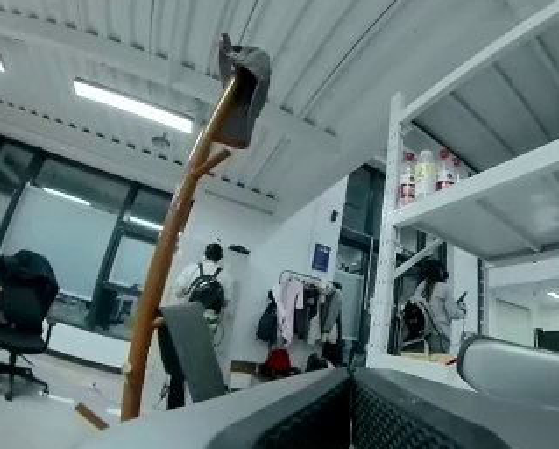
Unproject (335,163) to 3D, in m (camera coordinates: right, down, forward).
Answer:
(0.558, -0.630, 2.656)

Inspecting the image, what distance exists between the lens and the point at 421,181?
2.250ft

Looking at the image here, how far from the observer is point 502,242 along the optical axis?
2.368ft

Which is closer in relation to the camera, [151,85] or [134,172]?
[151,85]

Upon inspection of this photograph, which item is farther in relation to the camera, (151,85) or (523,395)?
(151,85)

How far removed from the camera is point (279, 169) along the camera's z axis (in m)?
3.42

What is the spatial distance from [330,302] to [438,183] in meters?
3.22

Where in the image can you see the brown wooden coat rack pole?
(167, 267)

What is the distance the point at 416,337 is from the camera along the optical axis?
1.92 meters

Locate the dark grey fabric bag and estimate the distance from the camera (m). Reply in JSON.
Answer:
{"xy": [190, 353], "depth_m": 0.392}

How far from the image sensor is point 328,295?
12.017 feet

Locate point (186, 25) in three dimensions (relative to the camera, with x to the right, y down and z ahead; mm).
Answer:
(-763, -1479, 1793)

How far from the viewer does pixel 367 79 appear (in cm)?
189.1

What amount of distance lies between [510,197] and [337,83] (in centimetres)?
187.4

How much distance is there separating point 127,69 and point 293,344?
11.529 ft

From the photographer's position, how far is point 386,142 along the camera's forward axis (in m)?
2.12

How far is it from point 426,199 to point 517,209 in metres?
0.27

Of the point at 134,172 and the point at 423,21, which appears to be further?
the point at 134,172

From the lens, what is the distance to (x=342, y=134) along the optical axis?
252.6 cm
